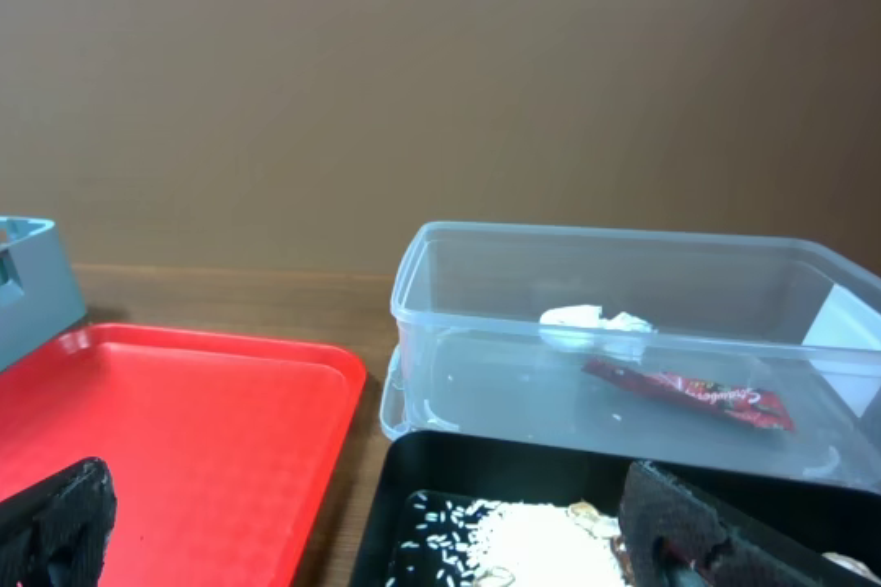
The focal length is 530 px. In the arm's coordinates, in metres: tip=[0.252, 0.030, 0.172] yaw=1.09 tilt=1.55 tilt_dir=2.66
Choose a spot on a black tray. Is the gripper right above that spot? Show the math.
Black tray: at (837, 519)
Spot straight below the gripper: below the image
Error right in the image ≈ 0.244 m
Error up in the image ≈ 0.127 m
Image right, in the arm's axes = (cos(yaw), sin(yaw)) = (cos(1.09), sin(1.09)) = (0.462, 0.887)
Image up, in the arm's axes = (-sin(yaw), cos(yaw)) = (-0.887, 0.462)
Move = error right × image right + error up × image up = 0.244 × (0.462, 0.887) + 0.127 × (-0.887, 0.462) = (0.000, 0.275) m
Goal = tip + move = (0.252, 0.030) + (0.000, 0.275) = (0.252, 0.305) m
Length of the move = √(0.000² + 0.275²) = 0.275 m
Lined up (within 0.02 m)? 0.275 ≥ 0.02, so no
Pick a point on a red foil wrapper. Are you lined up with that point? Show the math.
Red foil wrapper: at (751, 405)
Spot straight below the gripper: below the image
Error right in the image ≈ 0.225 m
Error up in the image ≈ 0.181 m
Image right, in the arm's axes = (cos(yaw), sin(yaw)) = (cos(1.09), sin(1.09)) = (0.462, 0.887)
Image up, in the arm's axes = (-sin(yaw), cos(yaw)) = (-0.887, 0.462)
Move = error right × image right + error up × image up = 0.225 × (0.462, 0.887) + 0.181 × (-0.887, 0.462) = (-0.057, 0.283) m
Goal = tip + move = (0.252, 0.030) + (-0.057, 0.283) = (0.195, 0.313) m
Length of the move = √((-0.057)² + 0.283²) = 0.289 m
Lined up (within 0.02 m)? 0.289 ≥ 0.02, so no
